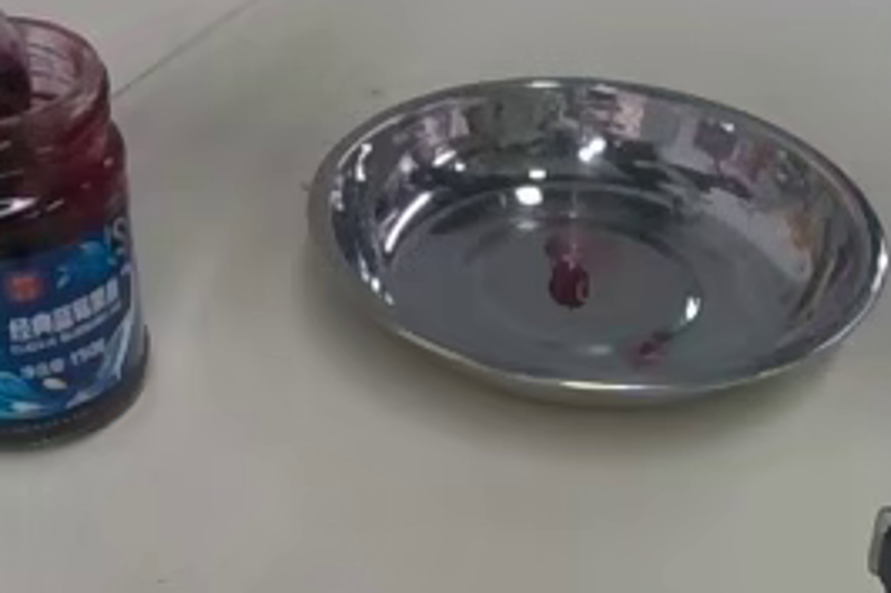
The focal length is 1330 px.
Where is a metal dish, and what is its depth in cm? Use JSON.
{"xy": [581, 239], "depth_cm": 35.7}
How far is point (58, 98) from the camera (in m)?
0.268
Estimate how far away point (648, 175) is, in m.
0.368
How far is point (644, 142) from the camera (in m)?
0.370
